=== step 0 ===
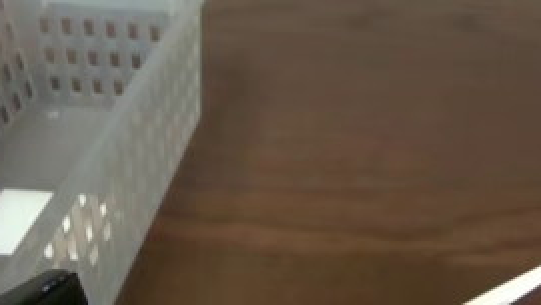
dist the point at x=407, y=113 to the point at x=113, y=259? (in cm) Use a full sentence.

The distance from the point at x=407, y=113 to the point at x=113, y=259 is 21.1cm.

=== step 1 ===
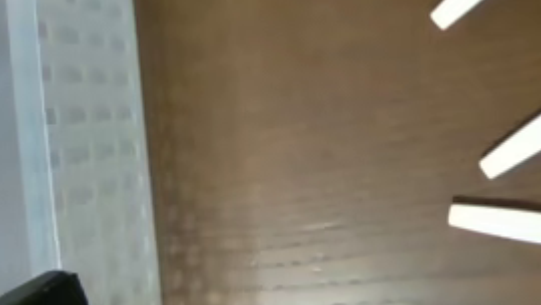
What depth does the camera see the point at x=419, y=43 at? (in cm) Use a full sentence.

The range from the camera to the point at x=419, y=43 is 25.7cm.

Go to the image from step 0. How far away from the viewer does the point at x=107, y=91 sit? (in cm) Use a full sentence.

The image puts the point at x=107, y=91 at a depth of 42.0cm.

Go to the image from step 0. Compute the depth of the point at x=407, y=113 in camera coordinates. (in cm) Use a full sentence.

Seen from the camera, the point at x=407, y=113 lies at a depth of 42.4cm.

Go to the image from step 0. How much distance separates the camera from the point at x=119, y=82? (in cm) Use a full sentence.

The z-distance from the camera to the point at x=119, y=82 is 41.6cm.

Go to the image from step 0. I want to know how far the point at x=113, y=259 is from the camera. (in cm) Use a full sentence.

Relative to the camera, the point at x=113, y=259 sits at a depth of 30.2cm.

